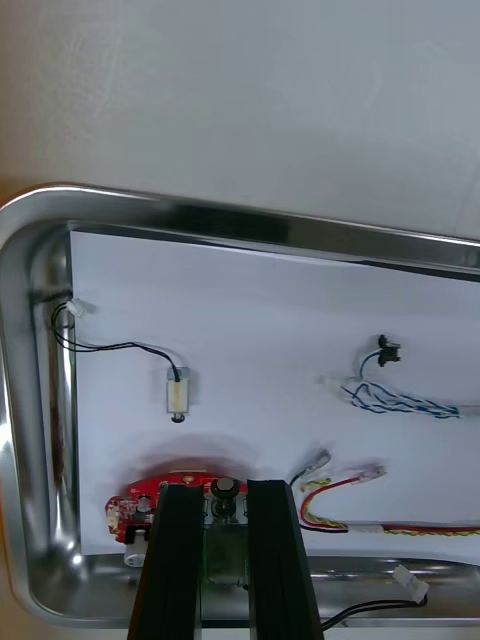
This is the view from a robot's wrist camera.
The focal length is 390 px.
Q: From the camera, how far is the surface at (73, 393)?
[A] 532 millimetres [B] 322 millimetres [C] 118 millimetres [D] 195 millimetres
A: [D] 195 millimetres
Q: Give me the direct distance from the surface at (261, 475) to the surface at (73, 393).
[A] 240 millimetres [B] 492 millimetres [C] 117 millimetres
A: [C] 117 millimetres
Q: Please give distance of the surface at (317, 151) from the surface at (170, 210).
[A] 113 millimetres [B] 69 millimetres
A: [B] 69 millimetres
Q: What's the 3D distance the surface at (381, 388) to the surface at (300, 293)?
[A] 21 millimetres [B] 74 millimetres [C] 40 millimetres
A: [B] 74 millimetres
